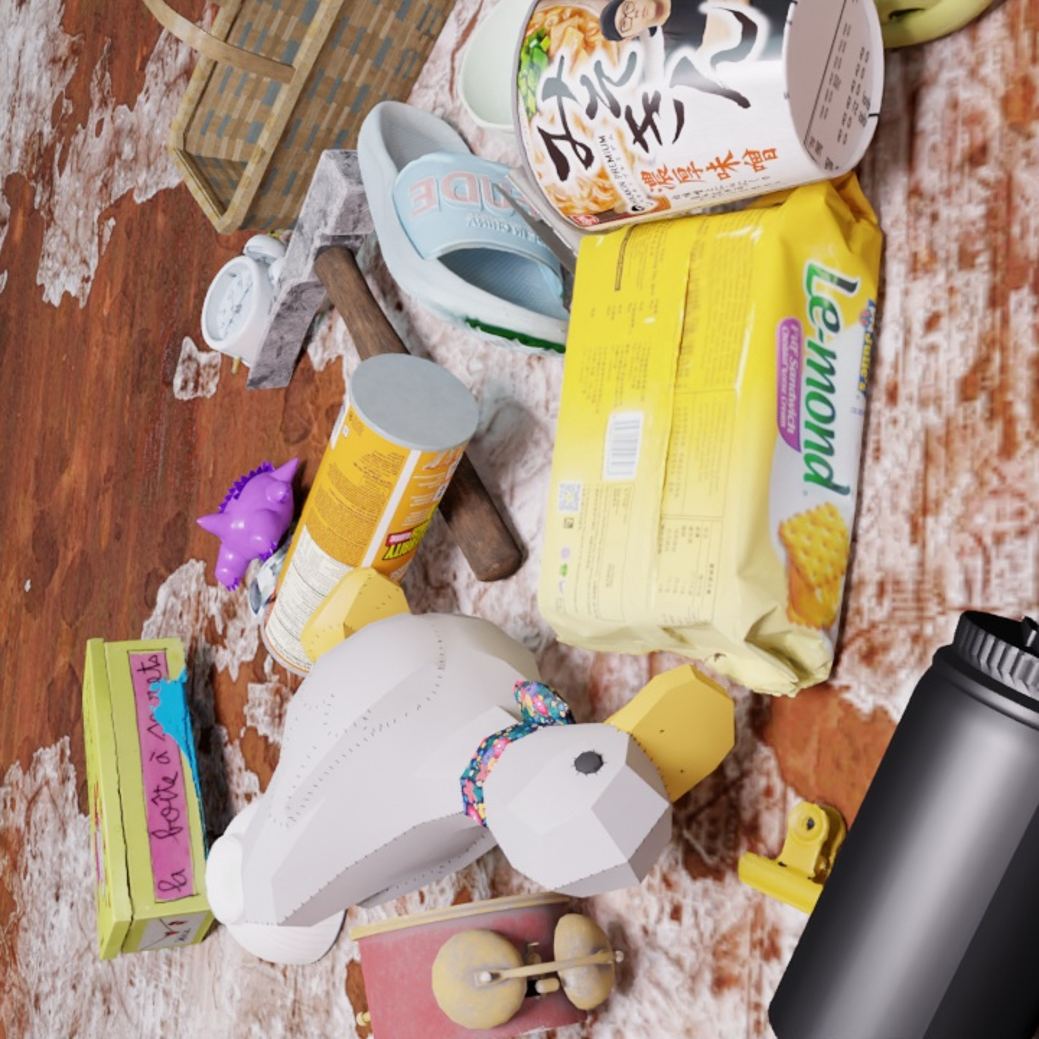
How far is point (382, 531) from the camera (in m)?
0.76
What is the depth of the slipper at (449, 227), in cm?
79.1
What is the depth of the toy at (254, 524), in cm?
97.9
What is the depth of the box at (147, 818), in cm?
102.0
